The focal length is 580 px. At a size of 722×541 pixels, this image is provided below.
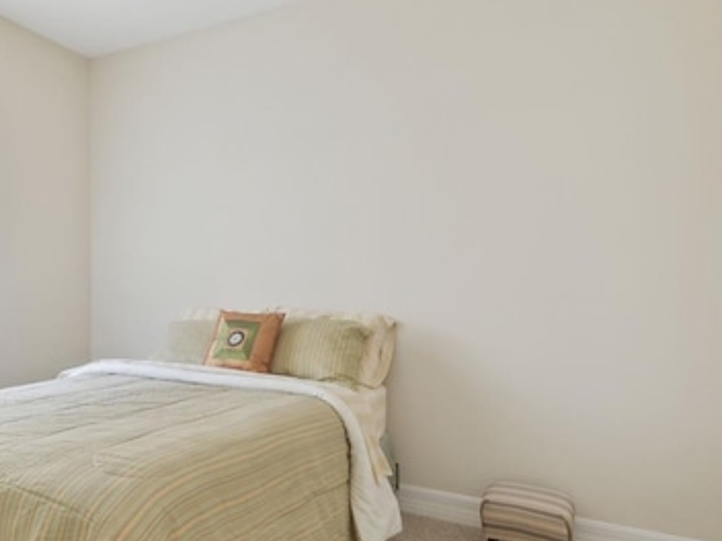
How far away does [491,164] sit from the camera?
283 cm

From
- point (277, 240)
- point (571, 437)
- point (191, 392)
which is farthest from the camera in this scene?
point (277, 240)

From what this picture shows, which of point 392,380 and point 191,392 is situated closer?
point 191,392

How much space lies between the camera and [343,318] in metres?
2.88

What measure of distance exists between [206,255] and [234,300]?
0.35 meters

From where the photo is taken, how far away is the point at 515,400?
2761 millimetres

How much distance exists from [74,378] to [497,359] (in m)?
1.97

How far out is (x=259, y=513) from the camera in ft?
4.98

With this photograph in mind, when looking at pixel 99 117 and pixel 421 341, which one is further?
pixel 99 117

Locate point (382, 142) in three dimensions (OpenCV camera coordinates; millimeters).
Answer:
(80, -638, 3021)

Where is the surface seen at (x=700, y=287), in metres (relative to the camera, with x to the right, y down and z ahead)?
(1.27, 0.08, 2.55)

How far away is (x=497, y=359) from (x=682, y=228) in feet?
2.87

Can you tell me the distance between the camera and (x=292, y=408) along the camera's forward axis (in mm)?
1989

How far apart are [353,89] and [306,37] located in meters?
0.43

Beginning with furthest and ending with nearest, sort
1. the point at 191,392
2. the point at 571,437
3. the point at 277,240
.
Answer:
the point at 277,240 → the point at 571,437 → the point at 191,392

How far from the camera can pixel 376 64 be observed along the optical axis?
3.06 metres

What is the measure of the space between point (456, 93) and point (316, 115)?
716 mm

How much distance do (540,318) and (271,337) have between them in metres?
1.20

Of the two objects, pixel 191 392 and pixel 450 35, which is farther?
pixel 450 35

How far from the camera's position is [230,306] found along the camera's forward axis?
3286mm

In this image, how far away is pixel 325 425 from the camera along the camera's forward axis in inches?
80.2

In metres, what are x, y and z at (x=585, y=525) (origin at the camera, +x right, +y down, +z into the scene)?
(0.92, 1.09, 2.62)

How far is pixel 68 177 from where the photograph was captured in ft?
11.7
